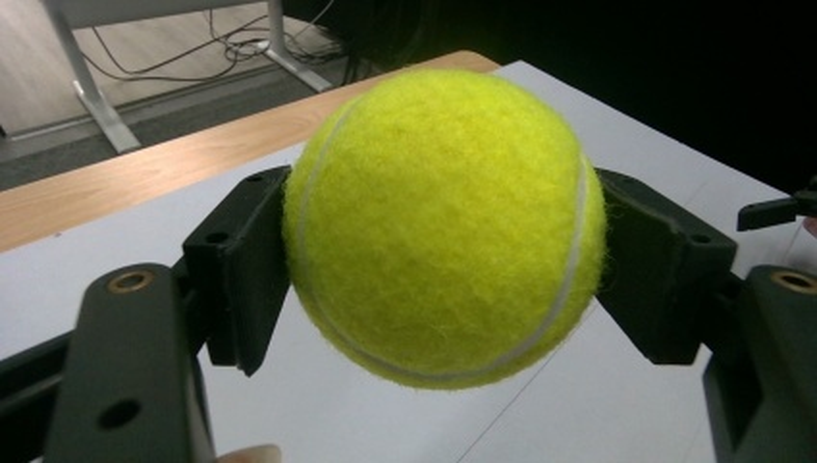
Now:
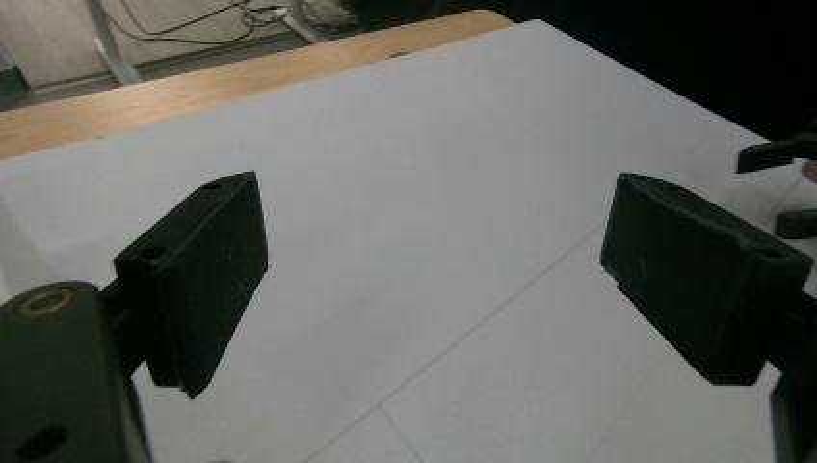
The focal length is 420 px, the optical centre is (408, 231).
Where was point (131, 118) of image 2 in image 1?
[98, 203]
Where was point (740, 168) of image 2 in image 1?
[741, 227]
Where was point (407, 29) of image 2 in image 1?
[390, 79]
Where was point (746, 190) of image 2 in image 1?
[751, 243]
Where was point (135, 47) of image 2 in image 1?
[116, 87]
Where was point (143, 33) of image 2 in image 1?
[123, 73]
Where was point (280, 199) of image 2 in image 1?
hidden
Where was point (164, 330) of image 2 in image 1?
on the gripper
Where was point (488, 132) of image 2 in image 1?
hidden
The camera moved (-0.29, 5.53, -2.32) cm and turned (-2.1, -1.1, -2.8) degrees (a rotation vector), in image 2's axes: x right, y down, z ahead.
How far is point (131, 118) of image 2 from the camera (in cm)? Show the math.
Match in image 1: (98, 203)
Lens distortion: small
Without the rotation = (98, 203) rotated by (2.1, 1.1, 2.8) degrees = (111, 173)
Parallax in y = 173 - 118 = 55 px
Pixels from centre = 173 - 231 = -58 px
Depth = (focal length × move down - pixels from centre × move ahead) / parallax = (420 × 5.53 - (-58) × (-2.32)) / 55 = (2322.6 - 134.56) / 55 = 2188.04 / 55 = 39.8 cm
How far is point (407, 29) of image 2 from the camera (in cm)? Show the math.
Match in image 1: (390, 79)
Lens distortion: small
Without the rotation = (390, 79) rotated by (2.1, 1.1, 2.8) degrees = (406, 61)
Parallax in y = 61 - 29 = 32 px
Pixels from centre = 61 - 231 = -170 px
Depth = (focal length × move down - pixels from centre × move ahead) / parallax = (420 × 5.53 - (-170) × (-2.32)) / 32 = (2322.6 - 394.4) / 32 = 1928.2 / 32 = 60.3 cm
